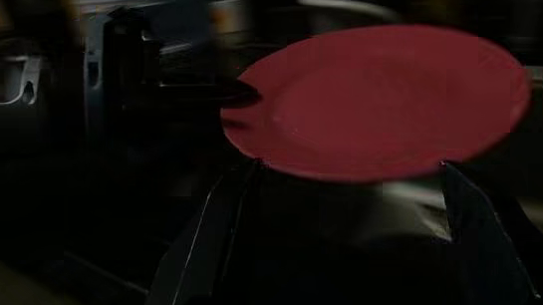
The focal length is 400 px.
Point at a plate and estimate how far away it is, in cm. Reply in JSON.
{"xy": [384, 102], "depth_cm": 29.7}
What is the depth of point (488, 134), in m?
0.229
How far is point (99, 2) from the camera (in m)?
0.670
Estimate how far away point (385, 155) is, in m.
0.241
